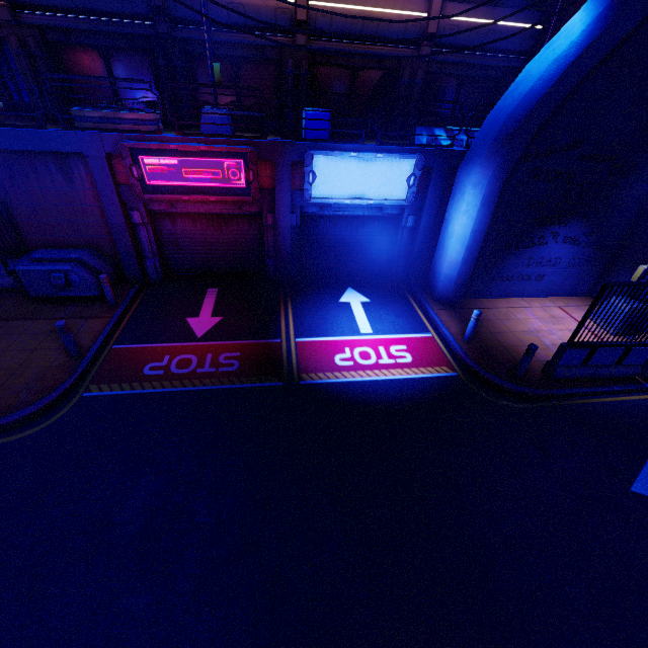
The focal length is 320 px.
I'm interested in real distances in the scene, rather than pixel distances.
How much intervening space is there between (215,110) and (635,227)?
14.3 meters

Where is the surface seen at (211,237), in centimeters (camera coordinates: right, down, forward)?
(-416, -319, 1195)

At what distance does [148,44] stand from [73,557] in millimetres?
16530

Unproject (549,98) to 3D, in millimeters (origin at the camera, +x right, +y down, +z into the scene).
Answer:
(5698, -5698, 8195)

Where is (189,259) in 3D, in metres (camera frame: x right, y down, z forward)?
(-5.11, -2.45, 12.34)

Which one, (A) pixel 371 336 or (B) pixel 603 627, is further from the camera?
(A) pixel 371 336

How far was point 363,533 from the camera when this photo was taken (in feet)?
18.3

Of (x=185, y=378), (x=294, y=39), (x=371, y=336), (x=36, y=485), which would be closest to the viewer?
(x=36, y=485)

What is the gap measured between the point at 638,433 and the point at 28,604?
39.6 ft

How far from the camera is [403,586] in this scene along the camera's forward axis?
5.00 meters

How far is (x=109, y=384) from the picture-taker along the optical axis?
7.96 m

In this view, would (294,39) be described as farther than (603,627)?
Yes

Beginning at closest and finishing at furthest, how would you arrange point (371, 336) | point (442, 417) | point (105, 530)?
point (105, 530) → point (442, 417) → point (371, 336)

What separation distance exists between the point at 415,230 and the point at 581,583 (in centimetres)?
1045

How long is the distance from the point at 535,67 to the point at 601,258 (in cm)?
710

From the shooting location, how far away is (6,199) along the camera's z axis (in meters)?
9.88

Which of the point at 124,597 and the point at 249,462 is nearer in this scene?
the point at 124,597

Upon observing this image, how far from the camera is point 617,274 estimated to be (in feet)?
38.3

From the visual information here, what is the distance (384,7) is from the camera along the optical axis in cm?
1210

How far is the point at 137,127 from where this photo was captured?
9.44 m

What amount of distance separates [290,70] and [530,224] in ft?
36.7

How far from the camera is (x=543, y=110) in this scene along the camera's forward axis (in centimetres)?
834

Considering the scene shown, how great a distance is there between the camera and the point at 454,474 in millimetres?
6555
